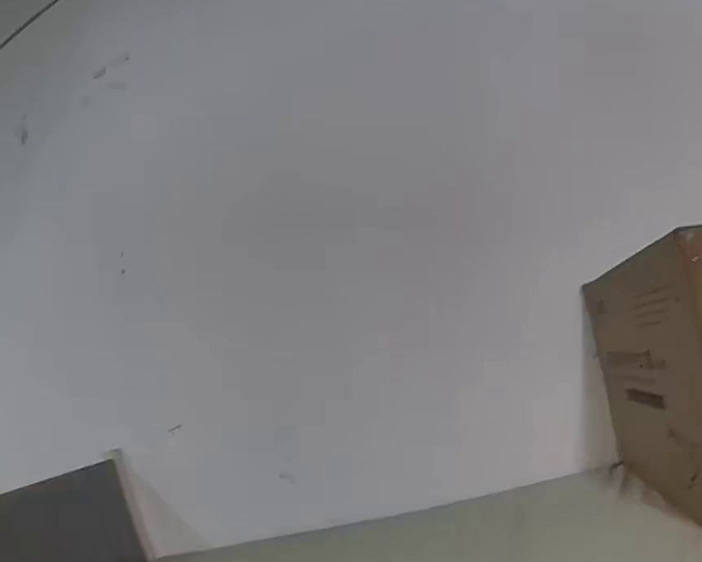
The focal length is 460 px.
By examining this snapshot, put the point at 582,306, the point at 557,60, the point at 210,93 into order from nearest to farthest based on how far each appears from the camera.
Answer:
1. the point at 582,306
2. the point at 557,60
3. the point at 210,93

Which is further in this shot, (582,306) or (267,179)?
(267,179)

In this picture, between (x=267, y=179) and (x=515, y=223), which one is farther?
(x=267, y=179)

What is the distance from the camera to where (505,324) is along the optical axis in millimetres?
1158

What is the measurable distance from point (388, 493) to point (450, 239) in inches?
28.20

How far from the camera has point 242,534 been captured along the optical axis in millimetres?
1235

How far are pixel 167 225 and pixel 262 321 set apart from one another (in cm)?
48.3

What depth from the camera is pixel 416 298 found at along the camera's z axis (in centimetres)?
122.6

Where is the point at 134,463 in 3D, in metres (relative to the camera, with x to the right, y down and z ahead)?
(-0.750, 0.549, 1.364)

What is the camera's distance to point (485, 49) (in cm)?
131.8

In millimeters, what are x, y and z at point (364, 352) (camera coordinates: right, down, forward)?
(36, 192, 1234)

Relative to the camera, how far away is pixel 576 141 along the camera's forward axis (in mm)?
1201

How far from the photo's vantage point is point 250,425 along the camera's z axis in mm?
1280

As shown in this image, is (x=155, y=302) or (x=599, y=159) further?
(x=155, y=302)

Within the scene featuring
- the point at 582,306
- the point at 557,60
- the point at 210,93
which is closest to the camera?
the point at 582,306

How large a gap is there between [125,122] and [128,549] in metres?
1.458

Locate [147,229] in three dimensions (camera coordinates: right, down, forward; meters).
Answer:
(-0.678, -0.197, 1.480)

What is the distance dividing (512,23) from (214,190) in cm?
106.3

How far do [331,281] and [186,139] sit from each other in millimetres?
741

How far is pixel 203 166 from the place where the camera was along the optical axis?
57.69 inches

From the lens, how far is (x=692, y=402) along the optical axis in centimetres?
56.4

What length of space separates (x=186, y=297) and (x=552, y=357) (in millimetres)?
1086

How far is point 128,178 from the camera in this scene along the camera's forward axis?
1544 millimetres
